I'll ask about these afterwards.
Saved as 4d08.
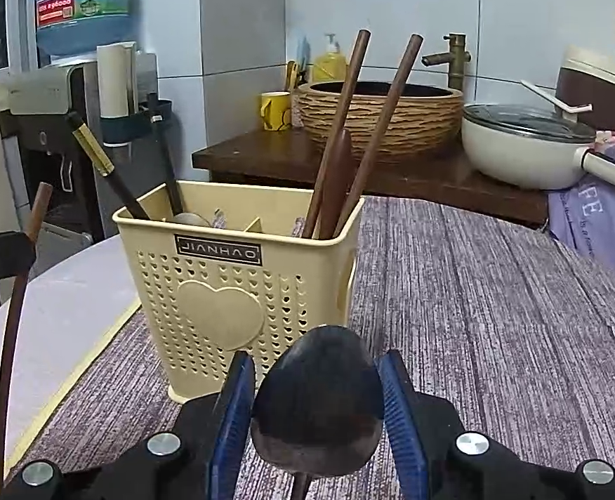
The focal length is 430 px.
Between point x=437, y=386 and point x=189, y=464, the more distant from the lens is point x=437, y=386.
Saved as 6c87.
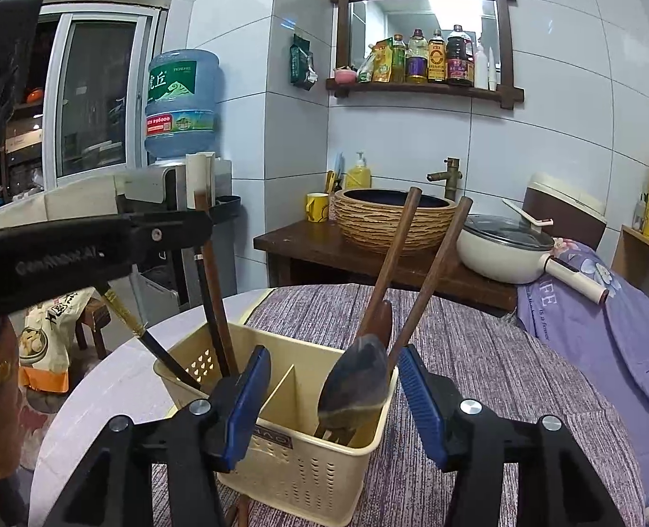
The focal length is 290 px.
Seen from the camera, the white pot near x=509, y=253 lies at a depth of 56.5 cm.
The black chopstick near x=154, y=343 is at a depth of 14.1 cm.
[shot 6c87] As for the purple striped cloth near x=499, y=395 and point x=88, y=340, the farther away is point x=88, y=340.
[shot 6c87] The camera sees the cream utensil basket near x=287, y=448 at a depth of 12.8 cm.
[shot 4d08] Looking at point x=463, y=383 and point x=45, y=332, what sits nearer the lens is point x=463, y=383.
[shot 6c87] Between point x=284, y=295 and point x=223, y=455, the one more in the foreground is point x=223, y=455.
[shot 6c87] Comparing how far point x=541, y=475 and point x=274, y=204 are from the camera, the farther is point x=274, y=204.
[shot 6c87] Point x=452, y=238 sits 15.3 cm from the camera.
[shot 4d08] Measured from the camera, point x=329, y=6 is 113.2 cm away.
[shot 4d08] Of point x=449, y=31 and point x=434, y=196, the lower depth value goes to point x=434, y=196.
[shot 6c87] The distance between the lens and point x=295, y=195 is 107.0 cm.
